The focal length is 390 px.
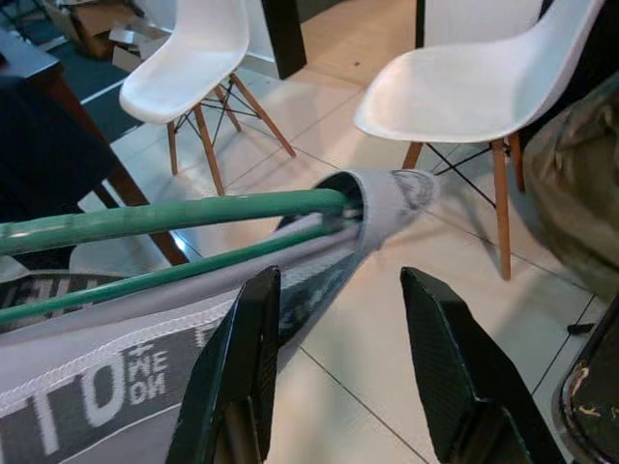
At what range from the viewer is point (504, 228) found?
833mm

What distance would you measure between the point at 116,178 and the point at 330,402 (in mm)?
633

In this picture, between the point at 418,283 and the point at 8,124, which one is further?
the point at 8,124

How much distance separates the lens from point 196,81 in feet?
3.439

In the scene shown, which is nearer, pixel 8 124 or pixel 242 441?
pixel 242 441

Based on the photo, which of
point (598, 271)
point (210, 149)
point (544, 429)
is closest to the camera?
point (544, 429)

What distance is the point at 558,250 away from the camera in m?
0.882

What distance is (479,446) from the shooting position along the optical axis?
0.070 meters

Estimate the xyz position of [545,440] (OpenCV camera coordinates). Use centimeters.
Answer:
(3.9, 3.5, 6.5)

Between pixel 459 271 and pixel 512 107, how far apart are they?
393mm

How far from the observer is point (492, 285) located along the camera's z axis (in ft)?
2.991

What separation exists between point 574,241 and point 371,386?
53.2cm

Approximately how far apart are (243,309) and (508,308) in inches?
36.60

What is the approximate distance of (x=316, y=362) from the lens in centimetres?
89.0

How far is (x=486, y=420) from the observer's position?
0.219 feet

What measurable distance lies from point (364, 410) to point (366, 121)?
601mm

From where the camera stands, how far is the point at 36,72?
0.599 m

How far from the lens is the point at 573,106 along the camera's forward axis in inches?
34.00

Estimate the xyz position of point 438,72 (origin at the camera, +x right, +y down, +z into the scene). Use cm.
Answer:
(28.9, -34.9, 87.1)

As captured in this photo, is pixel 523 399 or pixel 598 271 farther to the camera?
pixel 598 271

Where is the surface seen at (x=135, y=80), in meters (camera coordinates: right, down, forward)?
(-0.507, -0.430, 1.134)

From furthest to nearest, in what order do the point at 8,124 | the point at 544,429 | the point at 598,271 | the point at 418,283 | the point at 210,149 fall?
the point at 210,149 → the point at 598,271 → the point at 8,124 → the point at 418,283 → the point at 544,429

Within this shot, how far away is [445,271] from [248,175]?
70.9 centimetres
